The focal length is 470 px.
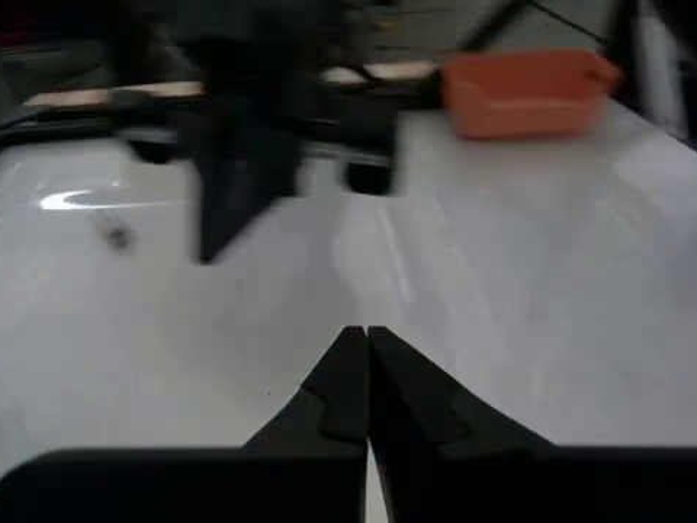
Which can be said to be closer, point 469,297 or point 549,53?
point 469,297

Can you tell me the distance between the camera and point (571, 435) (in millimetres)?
247

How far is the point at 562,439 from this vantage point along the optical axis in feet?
0.806

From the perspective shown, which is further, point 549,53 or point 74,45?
point 74,45

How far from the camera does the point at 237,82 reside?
26.0cm

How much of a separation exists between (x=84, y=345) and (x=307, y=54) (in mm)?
228

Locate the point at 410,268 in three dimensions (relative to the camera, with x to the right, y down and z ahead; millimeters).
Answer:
(45, 5, 351)

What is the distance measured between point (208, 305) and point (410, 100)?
1.225ft

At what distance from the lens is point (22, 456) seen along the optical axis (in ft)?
0.776

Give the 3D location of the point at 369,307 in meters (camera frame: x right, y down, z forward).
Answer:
(0.014, 0.031, 0.320)

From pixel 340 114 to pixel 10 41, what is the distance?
3455mm

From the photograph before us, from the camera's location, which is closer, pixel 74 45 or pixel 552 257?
pixel 552 257

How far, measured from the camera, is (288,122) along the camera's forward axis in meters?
0.258

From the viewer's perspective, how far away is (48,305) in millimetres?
324

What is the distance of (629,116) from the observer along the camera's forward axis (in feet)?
1.760

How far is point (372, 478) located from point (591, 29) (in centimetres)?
57.2

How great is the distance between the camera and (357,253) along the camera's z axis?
0.365m

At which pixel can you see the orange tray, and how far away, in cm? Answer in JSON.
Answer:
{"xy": [523, 89], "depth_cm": 54.5}
